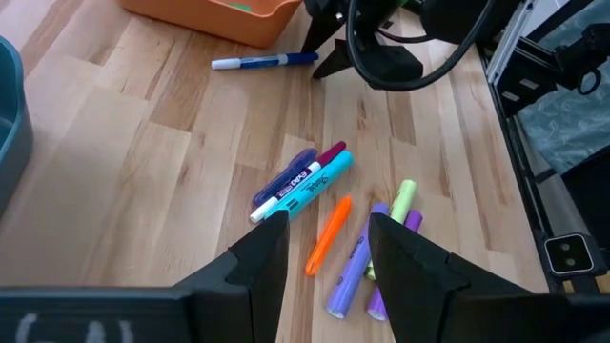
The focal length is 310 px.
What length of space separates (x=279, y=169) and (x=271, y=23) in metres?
0.160

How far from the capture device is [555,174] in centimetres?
210.7

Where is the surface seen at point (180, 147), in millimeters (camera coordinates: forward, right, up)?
(277, -113, 24)

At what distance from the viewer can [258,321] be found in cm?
6.2

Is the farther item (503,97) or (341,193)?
(503,97)

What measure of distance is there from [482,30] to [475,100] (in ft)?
1.038

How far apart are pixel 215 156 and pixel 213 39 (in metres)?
0.152

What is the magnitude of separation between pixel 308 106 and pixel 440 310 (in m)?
0.316

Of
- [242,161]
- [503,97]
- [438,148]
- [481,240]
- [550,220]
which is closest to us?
[242,161]

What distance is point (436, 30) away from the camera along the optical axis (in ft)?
0.759

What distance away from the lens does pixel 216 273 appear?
62 millimetres

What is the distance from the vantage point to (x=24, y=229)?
0.207 metres

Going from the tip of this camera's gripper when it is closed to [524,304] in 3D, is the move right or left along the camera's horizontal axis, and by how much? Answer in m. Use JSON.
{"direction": "right", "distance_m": 0.021}

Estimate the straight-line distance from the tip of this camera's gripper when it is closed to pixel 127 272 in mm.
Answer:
184

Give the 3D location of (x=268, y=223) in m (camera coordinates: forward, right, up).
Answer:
(0.093, -0.012, -0.015)

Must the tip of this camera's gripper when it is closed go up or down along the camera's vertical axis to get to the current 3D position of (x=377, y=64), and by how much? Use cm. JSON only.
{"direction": "up", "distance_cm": 12.1}

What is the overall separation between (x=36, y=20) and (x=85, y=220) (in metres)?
0.198

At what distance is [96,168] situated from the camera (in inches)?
9.51

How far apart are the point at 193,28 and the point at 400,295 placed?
35.4 centimetres

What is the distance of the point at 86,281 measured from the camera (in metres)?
0.207

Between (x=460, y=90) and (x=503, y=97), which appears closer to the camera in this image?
(x=460, y=90)

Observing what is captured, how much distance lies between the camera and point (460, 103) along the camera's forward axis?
1.610 feet

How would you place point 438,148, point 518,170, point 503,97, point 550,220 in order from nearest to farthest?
point 438,148 → point 518,170 → point 503,97 → point 550,220

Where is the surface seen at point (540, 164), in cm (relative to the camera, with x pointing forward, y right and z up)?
(218.8, 167.4, 7.0)

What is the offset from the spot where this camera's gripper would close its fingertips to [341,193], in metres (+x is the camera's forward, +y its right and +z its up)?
(0.214, 0.026, -0.002)

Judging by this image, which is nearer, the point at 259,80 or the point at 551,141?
the point at 259,80

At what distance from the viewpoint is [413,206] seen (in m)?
0.353
